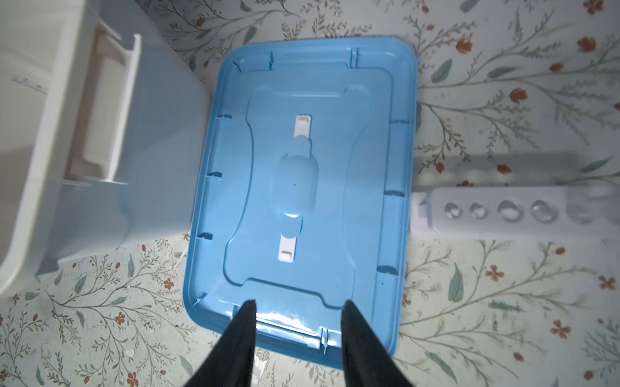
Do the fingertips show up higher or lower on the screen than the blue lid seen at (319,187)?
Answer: lower
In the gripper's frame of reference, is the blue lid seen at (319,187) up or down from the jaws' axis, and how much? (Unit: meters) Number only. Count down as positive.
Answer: 0.026
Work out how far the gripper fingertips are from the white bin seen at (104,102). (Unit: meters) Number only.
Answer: 0.173
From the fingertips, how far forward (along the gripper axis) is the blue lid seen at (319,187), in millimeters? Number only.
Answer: 165
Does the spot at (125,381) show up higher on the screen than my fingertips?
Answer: no
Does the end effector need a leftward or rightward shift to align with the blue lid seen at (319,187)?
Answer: right
